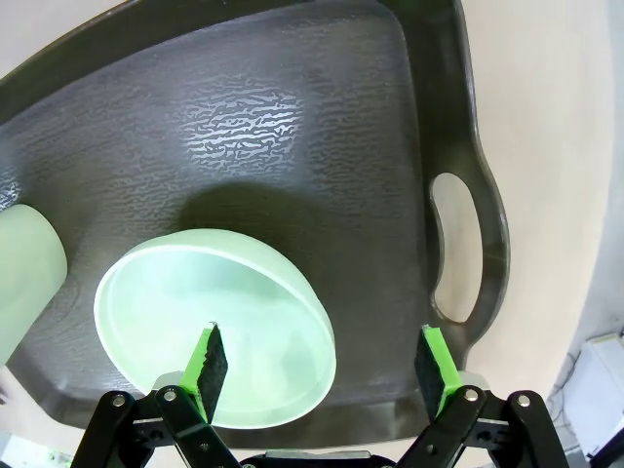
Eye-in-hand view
What's the camera's distance to the point at (219, 151)? Use a full sentence.
=> From the lens, the point at (219, 151) is about 15.8 cm away.
Is it the point at (405, 342) or the point at (224, 357) that's closer to the camera? Use a full sentence.
=> Between the point at (405, 342) and the point at (224, 357), the one closer to the camera is the point at (224, 357).
Would the point at (495, 286) be more than 8 cm from the camera in this shot? Write 1 for yes and 0 for no.
=> 1
how far away is the point at (32, 96) from the camera in this shot
Use a full sentence.
=> From the look of it, the point at (32, 96) is 13.7 cm from the camera.
Can you measure the point at (32, 96) to the point at (172, 180)? Use a full sentence.
=> A string stretched from the point at (32, 96) to the point at (172, 180) would measure 10.0 cm.
Which one is farther, camera-wise: the point at (464, 127) or the point at (172, 180)? Use a full sentence.
=> Of the pair the point at (464, 127) and the point at (172, 180), the one farther out is the point at (172, 180).
